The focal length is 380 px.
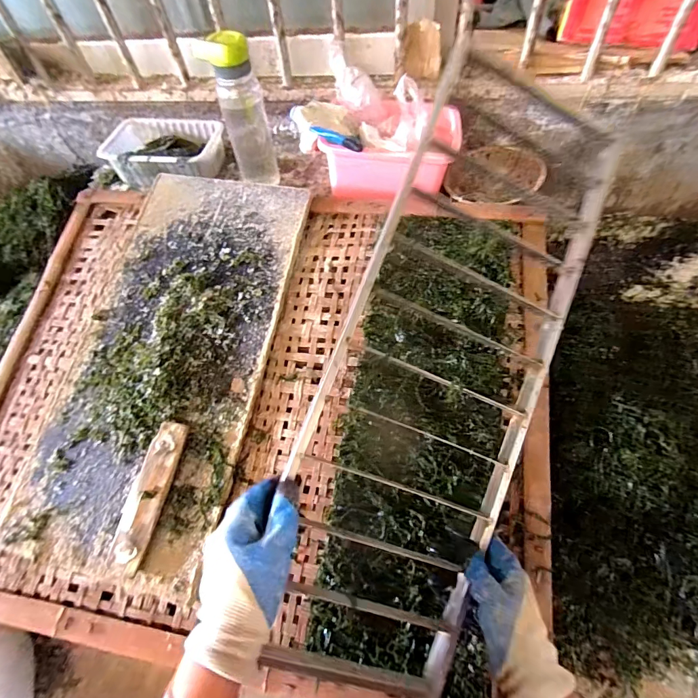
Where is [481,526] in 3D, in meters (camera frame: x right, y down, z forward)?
(0.152, 0.204, 0.440)

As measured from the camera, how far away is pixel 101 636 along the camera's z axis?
1.803ft

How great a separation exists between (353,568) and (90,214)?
909 mm

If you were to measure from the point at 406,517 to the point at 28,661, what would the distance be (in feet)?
4.571

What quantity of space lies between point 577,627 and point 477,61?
0.989 metres

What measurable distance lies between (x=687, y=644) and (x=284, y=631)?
536 millimetres

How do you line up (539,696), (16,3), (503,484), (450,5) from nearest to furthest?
1. (539,696)
2. (503,484)
3. (450,5)
4. (16,3)

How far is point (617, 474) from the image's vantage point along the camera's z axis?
1.833 feet

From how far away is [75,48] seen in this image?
873mm

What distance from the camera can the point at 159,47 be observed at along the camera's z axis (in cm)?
90.7

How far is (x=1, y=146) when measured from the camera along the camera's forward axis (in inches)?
43.24

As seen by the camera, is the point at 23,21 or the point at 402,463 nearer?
the point at 402,463

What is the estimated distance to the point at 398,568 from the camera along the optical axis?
508 millimetres

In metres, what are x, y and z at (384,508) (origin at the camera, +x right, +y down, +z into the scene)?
(0.050, 0.223, 0.536)

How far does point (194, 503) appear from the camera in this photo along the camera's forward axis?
1.907 ft

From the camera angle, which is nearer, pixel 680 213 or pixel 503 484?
pixel 503 484

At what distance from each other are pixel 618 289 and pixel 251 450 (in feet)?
2.826

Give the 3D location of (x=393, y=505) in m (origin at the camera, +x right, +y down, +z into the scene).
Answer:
(0.062, 0.219, 0.536)

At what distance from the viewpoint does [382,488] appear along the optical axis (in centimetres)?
54.5

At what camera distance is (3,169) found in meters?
1.127

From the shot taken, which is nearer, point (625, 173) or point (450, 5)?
point (450, 5)

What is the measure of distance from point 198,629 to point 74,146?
4.186ft

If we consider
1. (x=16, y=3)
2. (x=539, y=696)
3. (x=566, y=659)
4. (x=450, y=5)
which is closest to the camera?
(x=539, y=696)
